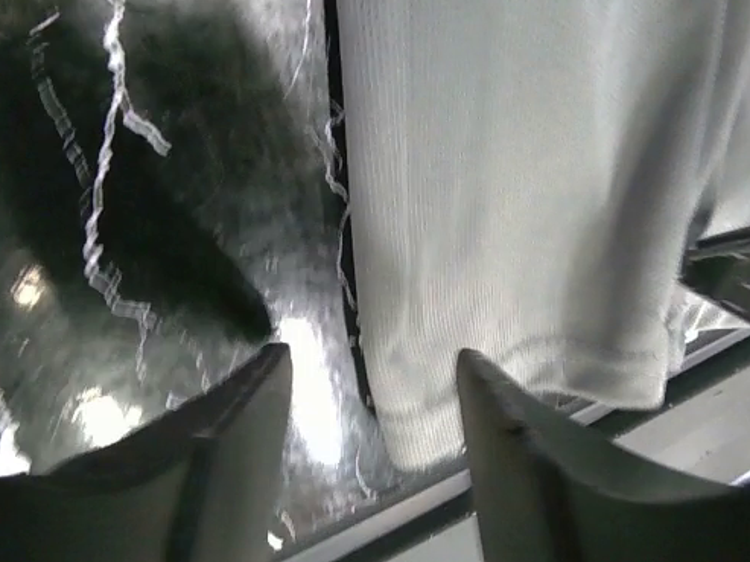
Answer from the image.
Prompt: How far is the fingertip position from the grey cloth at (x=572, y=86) in mm?
Response: 86 millimeters

